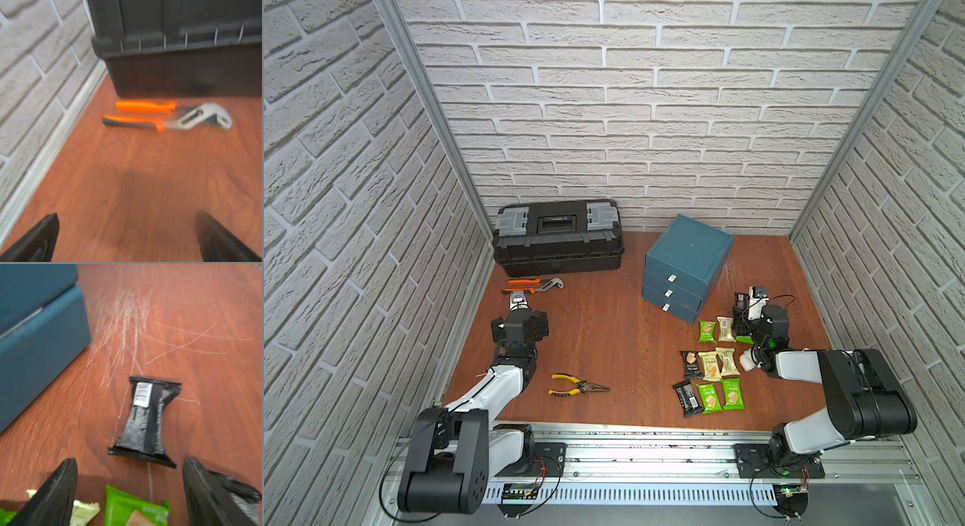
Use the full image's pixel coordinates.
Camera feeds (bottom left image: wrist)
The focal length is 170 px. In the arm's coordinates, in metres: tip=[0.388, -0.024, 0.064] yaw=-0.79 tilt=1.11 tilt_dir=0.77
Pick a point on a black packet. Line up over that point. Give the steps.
Black packet: pixel (145, 421)
Where the gripper would land: (132, 481)
Offset right in the image: about 0.010 m
Offset up in the image: about 0.035 m
Image right, in the arm's axes = (cos(yaw), sin(yaw)) = (cos(-0.79), sin(-0.79)) = (0.704, -0.710)
Image up, in the arm's axes = (-sin(yaw), cos(yaw)) = (0.710, 0.704)
Move = offset right * image right + offset up * image up = 0.010 * (0.704, -0.710) + 0.035 * (0.710, 0.704) = (0.032, 0.018) m
Target = tip + move = (0.388, -0.024) + (0.032, 0.018) = (0.420, -0.006) m
Length of the move = sqrt(0.032^2 + 0.018^2) = 0.037 m
Already lined up (within 0.02 m)? 0.037 >= 0.02, so no
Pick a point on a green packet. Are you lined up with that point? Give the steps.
Green packet: pixel (134, 506)
Where the gripper would land: (132, 481)
Offset right in the image: about 0.002 m
Offset up in the image: about -0.015 m
Image right, in the arm's axes = (cos(yaw), sin(yaw)) = (cos(-0.79), sin(-0.79)) = (0.704, -0.710)
Image up, in the arm's axes = (-sin(yaw), cos(yaw)) = (0.710, 0.704)
Move = offset right * image right + offset up * image up = 0.002 * (0.704, -0.710) + (-0.015) * (0.710, 0.704) = (-0.009, -0.012) m
Target = tip + move = (0.388, -0.024) + (-0.009, -0.012) = (0.379, -0.036) m
Length of the move = sqrt((-0.009)^2 + (-0.012)^2) = 0.015 m
Lined up (within 0.02 m)? 0.015 < 0.02, so yes
